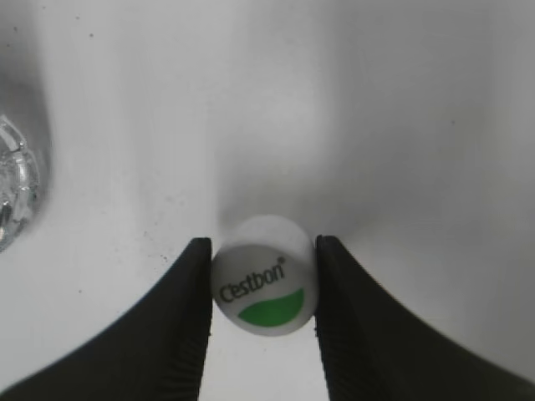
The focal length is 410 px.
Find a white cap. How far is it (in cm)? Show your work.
Location: (264, 273)
Opposite edges: (264, 215), (264, 334)
Size in the image = 334 - 215 = 119 px
Physical size ≈ 3.2 cm
Distance = focal length * physical size / size in the image = 410 * 3.2 / 119 = 11.0 cm
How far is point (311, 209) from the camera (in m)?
0.13
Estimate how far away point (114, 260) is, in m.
0.15
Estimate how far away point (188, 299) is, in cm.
8.6
